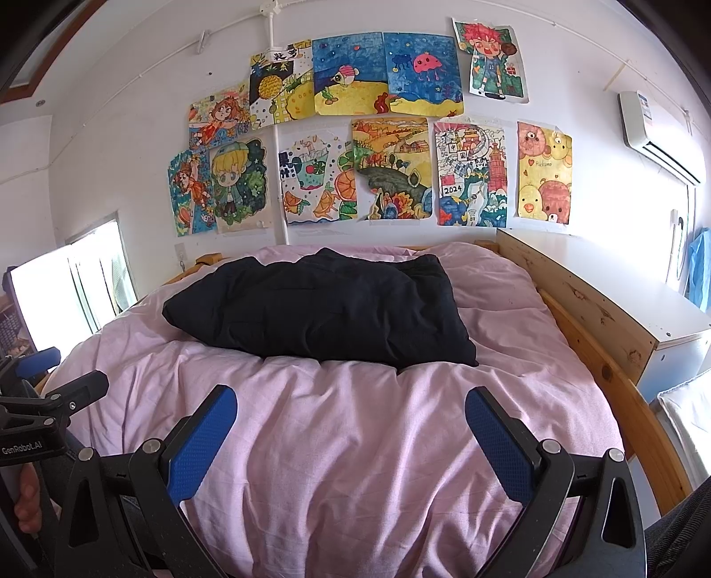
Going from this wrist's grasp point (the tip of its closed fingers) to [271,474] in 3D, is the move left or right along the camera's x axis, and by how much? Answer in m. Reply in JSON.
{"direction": "left", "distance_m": 0.070}

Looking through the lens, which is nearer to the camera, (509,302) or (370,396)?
(370,396)

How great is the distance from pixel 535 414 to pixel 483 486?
4.77 inches

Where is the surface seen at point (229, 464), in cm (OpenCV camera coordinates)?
(-11.1, 14.8, 20.2)

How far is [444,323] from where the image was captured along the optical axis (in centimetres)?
33.0

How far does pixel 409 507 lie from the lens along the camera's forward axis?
0.555ft

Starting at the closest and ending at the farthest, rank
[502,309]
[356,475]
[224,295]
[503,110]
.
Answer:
[356,475]
[224,295]
[502,309]
[503,110]

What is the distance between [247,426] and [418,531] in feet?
0.619

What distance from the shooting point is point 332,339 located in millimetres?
346

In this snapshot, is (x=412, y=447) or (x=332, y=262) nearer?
(x=412, y=447)

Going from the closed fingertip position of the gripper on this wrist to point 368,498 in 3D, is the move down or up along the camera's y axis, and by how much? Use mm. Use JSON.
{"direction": "down", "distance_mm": 118}

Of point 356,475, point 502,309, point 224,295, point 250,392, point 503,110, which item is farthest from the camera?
point 503,110

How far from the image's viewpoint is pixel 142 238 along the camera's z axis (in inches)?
40.34

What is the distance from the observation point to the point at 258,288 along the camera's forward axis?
37.8 cm

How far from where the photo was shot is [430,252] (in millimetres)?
811

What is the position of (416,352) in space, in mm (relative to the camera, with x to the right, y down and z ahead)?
(81, 57, 321)

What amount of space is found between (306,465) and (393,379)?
139mm

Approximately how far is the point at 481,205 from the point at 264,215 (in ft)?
2.573

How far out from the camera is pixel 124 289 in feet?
3.899

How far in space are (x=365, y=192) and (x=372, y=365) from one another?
70.8 cm

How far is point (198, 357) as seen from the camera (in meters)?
0.332

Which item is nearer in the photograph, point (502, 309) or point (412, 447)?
point (412, 447)

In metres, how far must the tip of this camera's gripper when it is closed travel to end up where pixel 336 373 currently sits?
0.191

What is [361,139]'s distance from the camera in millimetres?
783

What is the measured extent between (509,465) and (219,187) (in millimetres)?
1119

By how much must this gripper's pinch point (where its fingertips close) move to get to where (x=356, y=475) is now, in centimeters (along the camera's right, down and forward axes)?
(0.4, 10.6, 6.5)

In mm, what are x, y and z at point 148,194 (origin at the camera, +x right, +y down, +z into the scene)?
(-934, -518, 918)
